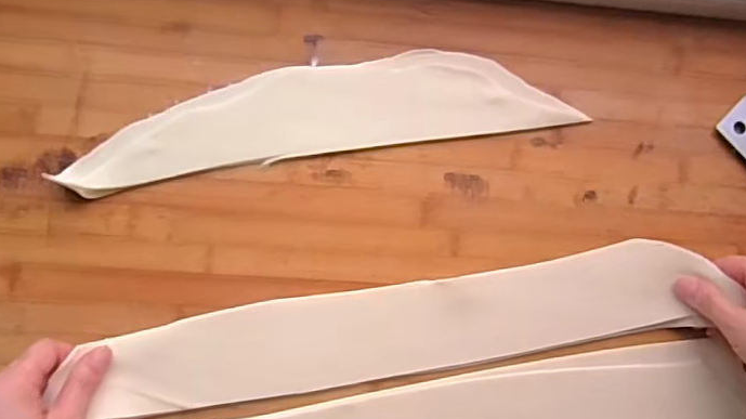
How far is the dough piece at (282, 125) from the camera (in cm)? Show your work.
Edges: (44, 177), (554, 98)
Real span ≈ 36.1 cm
Span in the image = sqrt((554 - 44)^2 + (177 - 98)^2) = 516 px
Focal length ≈ 650 px
Distance = focal length * real span / span in the image = 650 * 36.1 / 516 = 45.5 cm
